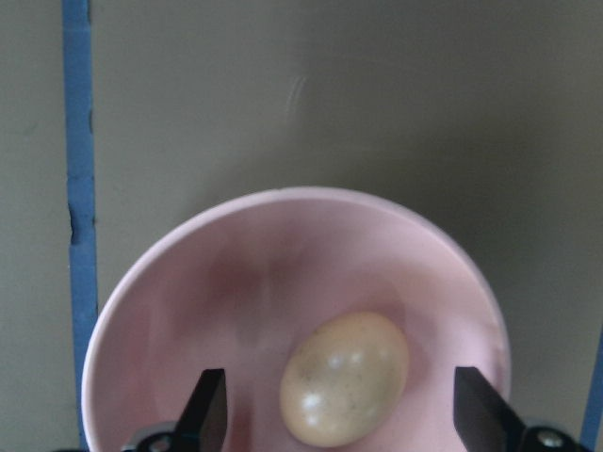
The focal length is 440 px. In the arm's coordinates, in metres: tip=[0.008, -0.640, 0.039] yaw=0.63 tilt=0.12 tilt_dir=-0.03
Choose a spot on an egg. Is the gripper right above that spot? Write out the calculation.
Egg: pixel (344, 376)
Where the gripper would land: (337, 383)
Gap right in the picture ≈ 0.002 m
Gap up in the picture ≈ 0.005 m
Picture right, in the arm's axes = (cos(yaw), sin(yaw)) = (cos(0.63), sin(0.63)) = (0.808, 0.589)
Picture up, in the arm's axes = (-sin(yaw), cos(yaw)) = (-0.589, 0.808)
Move = gap right * picture right + gap up * picture up = 0.002 * (0.808, 0.589) + 0.005 * (-0.589, 0.808) = (-0.001, 0.005) m
New position = tip + move = (0.008, -0.640) + (-0.001, 0.005) = (0.007, -0.635) m
Length of the move = sqrt((-0.001)^2 + 0.005^2) = 0.005 m
Lined up (within 0.02 m)? 0.005 < 0.02, so yes
